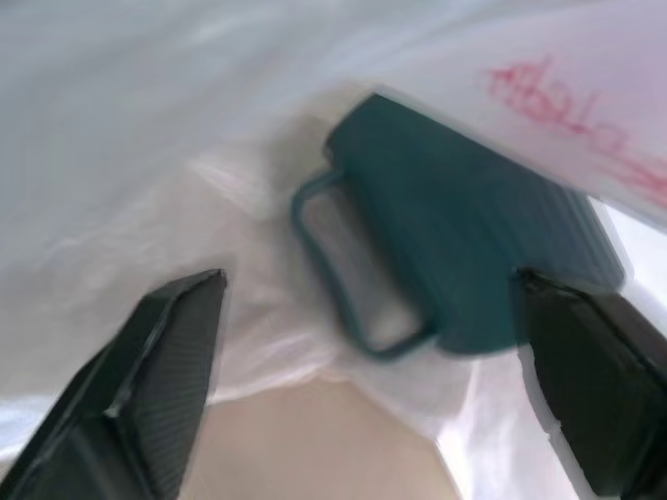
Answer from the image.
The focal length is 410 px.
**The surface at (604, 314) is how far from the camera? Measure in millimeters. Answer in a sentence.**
Seen from the camera, the surface at (604, 314) lies at a depth of 71 millimeters.

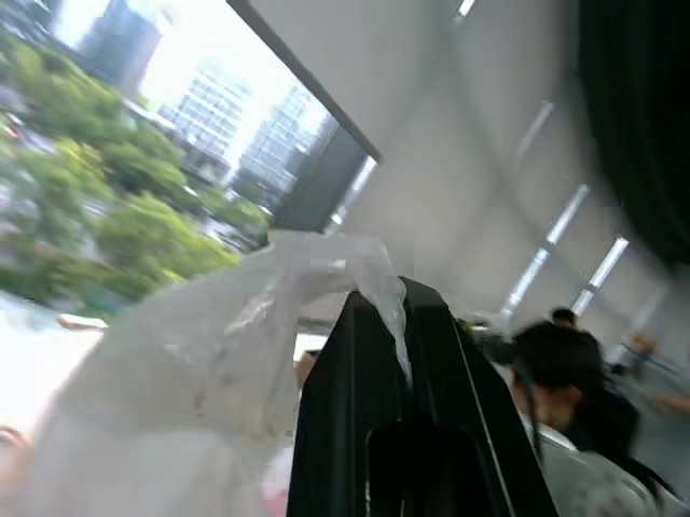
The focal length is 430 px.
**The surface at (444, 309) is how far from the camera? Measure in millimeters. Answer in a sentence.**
Seen from the camera, the surface at (444, 309) lies at a depth of 76 millimeters.

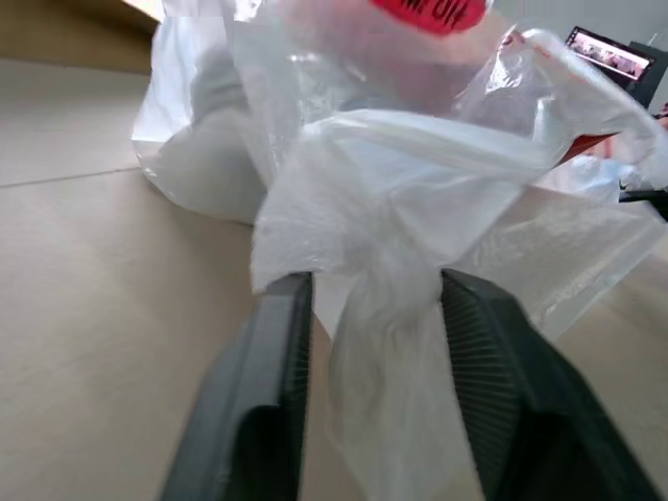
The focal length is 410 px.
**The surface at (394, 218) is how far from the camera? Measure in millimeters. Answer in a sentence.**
Seen from the camera, the surface at (394, 218) lies at a depth of 97 millimeters.

